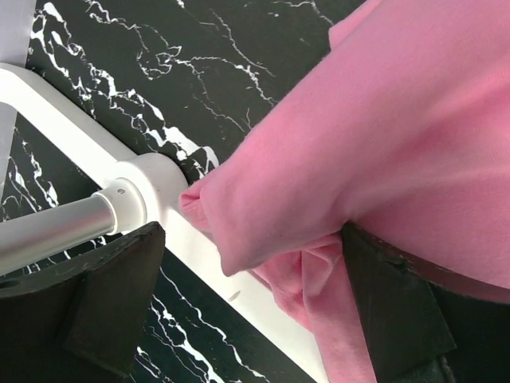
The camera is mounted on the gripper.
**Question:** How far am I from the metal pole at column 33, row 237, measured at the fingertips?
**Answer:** 104 millimeters

